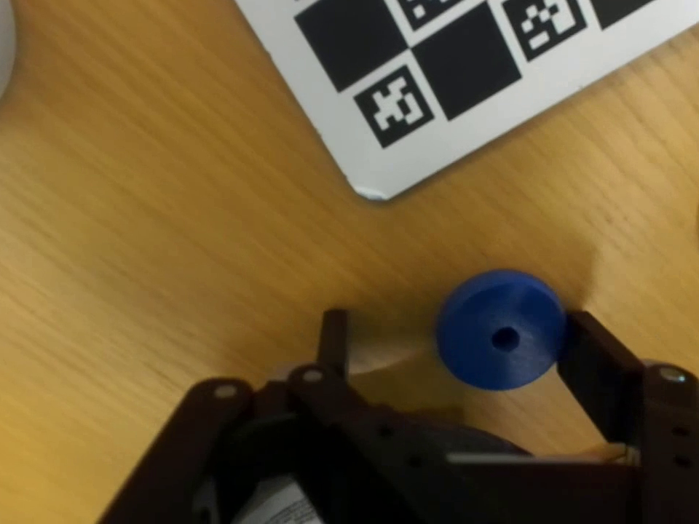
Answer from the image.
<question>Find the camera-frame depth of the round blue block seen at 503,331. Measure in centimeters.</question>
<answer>16.1 centimeters.</answer>
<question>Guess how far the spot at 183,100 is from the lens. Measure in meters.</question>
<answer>0.141 meters.</answer>
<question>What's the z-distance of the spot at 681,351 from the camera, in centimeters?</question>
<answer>16.8 centimeters.</answer>
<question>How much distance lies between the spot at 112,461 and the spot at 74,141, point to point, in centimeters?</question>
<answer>11.0 centimeters.</answer>
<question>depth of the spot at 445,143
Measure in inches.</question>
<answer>5.5 inches.</answer>
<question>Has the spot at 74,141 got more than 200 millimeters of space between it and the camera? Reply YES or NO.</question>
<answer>NO.</answer>
